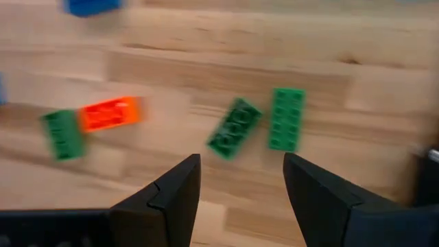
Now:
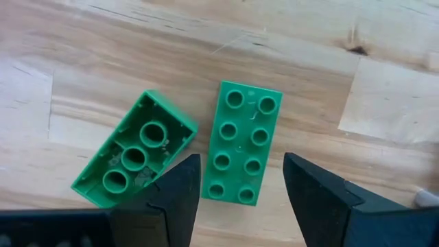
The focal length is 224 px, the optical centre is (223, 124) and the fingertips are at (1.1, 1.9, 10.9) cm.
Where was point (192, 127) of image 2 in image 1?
[261, 111]
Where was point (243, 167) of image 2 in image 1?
[288, 129]
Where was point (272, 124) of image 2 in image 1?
[300, 105]
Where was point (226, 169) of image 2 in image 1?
[279, 131]
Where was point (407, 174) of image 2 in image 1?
[403, 134]
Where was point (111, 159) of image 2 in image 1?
[221, 132]
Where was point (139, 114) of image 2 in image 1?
[233, 109]
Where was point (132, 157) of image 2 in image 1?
[232, 129]
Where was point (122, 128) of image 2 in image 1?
[225, 117]
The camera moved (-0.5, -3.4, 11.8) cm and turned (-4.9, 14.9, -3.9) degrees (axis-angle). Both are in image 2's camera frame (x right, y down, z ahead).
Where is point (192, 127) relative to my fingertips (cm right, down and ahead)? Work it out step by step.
Match in image 1: (261, 111)
Lens distortion: small
Corrected for the turn = (261, 111) rotated by (4.9, -14.9, 3.9) degrees = (204, 92)
Parallax in y = 92 - 127 = -35 px
Pixels from centre = 92 - 124 = -32 px
Depth = (focal length * move down - pixels from centre * move ahead) / parallax = (224 * (-3.4) - (-32) * 11.8) / (-35) = (-761.6 - (-377.6)) / (-35) = -384 / (-35) = 11.0 cm
Right of the camera = (x - centre x) * depth / focal length = (192 - 223) * 11.0 / 224 = -1.5 cm
Down from the camera = (y - centre y) * depth / focal length = (127 - 124) * 11.0 / 224 = 0.1 cm
From the fingertips = (right, down, depth) - fingertips = (-1.5, 0.1, 11.0) - (1.1, 1.9, 10.9) = (-2.6, -1.8, 0.1) cm
Between the fingers? maybe
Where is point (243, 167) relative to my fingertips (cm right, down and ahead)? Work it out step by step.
Match in image 1: (288, 129)
Lens distortion: small
Corrected for the turn = (288, 129) rotated by (4.9, -14.9, 3.9) degrees = (228, 112)
Parallax in y = 112 - 167 = -55 px
Pixels from centre = 112 - 124 = -12 px
Depth = (focal length * move down - pixels from centre * move ahead) / parallax = (224 * (-3.4) - (-12) * 11.8) / (-55) = (-761.6 - (-141.6)) / (-55) = -620 / (-55) = 11.3 cm
Right of the camera = (x - centre x) * depth / focal length = (243 - 223) * 11.3 / 224 = 1.0 cm
Down from the camera = (y - centre y) * depth / focal length = (167 - 124) * 11.3 / 224 = 2.2 cm
From the fingertips = (right, down, depth) - fingertips = (1.0, 2.2, 11.3) - (1.1, 1.9, 10.9) = (-0.1, 0.3, 0.4) cm
Between the fingers? yes
